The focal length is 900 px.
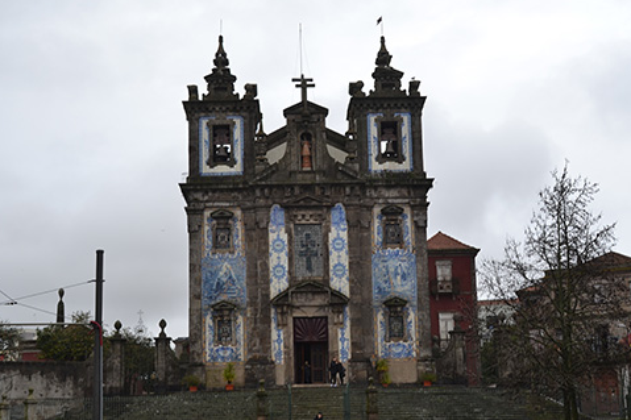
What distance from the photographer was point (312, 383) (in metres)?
41.2

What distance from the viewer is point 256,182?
43.0 m

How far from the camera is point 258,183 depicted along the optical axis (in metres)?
43.0

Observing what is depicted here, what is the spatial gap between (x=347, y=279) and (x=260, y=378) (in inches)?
240

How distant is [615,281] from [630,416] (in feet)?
22.8

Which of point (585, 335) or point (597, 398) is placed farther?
point (597, 398)

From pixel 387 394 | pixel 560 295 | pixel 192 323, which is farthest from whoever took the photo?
pixel 192 323

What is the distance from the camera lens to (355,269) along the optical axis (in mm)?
42216

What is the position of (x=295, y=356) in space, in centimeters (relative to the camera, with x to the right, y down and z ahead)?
(-92, 679, 4165)

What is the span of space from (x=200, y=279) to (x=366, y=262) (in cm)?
785

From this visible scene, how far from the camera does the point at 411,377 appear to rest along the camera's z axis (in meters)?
41.3

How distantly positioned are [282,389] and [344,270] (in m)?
6.32

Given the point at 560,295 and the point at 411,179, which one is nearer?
the point at 560,295

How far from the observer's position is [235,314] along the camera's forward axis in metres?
41.8

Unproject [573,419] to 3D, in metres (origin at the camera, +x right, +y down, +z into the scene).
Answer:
(7.66, 6.21, 26.60)

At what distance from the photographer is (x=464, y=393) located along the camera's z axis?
118ft

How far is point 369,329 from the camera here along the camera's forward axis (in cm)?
4161

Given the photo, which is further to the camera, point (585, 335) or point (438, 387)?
point (438, 387)

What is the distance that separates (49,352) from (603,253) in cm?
3698

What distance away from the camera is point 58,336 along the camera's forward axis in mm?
53201

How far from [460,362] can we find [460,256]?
62.1 feet

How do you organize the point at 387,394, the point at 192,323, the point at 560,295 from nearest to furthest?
the point at 560,295 < the point at 387,394 < the point at 192,323

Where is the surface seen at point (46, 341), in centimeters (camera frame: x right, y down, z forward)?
(-1623, 796, 5416)
